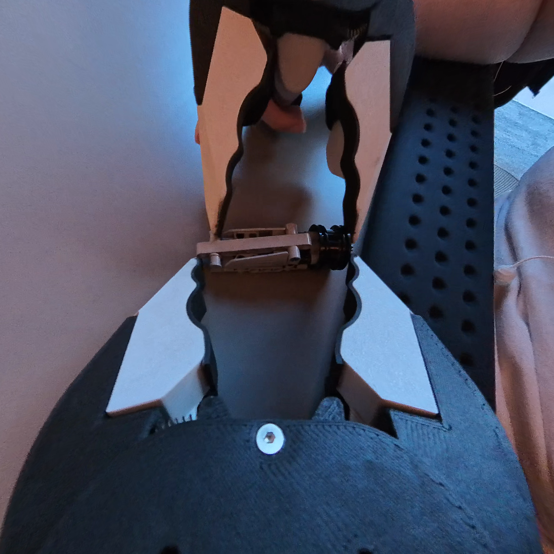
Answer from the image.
which one closer to camera, the spot at pixel (x=54, y=45) or the spot at pixel (x=178, y=8)? Format: JSON
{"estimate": "spot at pixel (x=54, y=45)"}
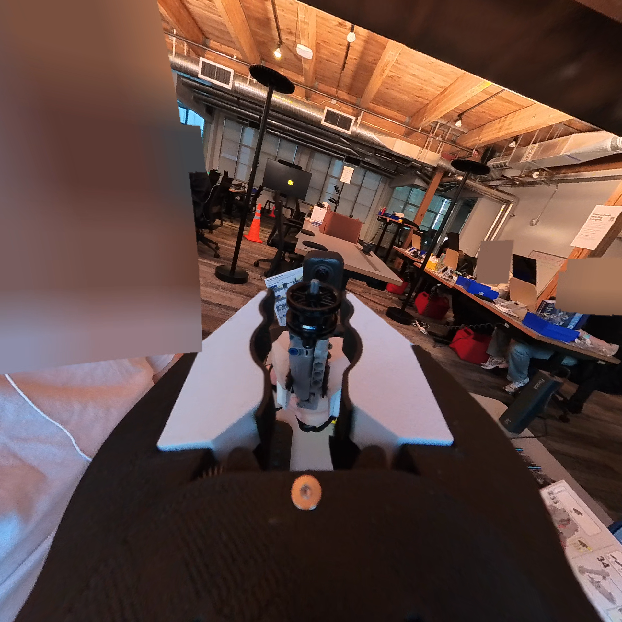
which one closer to camera, the spot at pixel (x=558, y=498) or the spot at pixel (x=301, y=225)? Format: JSON
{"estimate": "spot at pixel (x=558, y=498)"}
